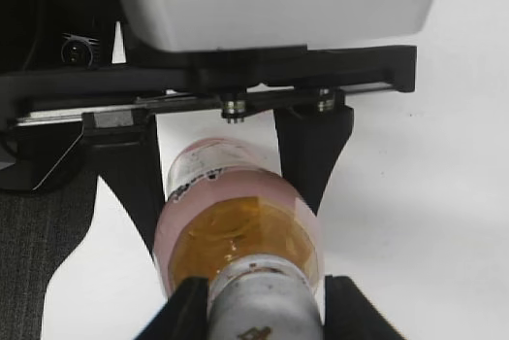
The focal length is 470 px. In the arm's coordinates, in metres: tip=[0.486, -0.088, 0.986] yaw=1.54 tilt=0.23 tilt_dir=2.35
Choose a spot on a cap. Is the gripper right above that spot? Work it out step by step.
Cap: pixel (264, 338)
Where the gripper would land: (268, 314)
Error right in the image ≈ -0.003 m
Error up in the image ≈ -0.002 m
Image right, in the arm's axes = (cos(yaw), sin(yaw)) = (cos(1.54), sin(1.54)) = (0.031, 1.000)
Image up, in the arm's axes = (-sin(yaw), cos(yaw)) = (-1.000, 0.031)
Move = error right × image right + error up × image up = -0.003 × (0.031, 1.000) + (-0.002) × (-1.000, 0.031) = (0.002, -0.003) m
Target = tip + move = (0.486, -0.088) + (0.002, -0.003) = (0.488, -0.091) m
Distance to move = √(0.002² + (-0.003)²) = 0.004 m
Lined up (within 0.02 m)? 0.004 < 0.02, so yes
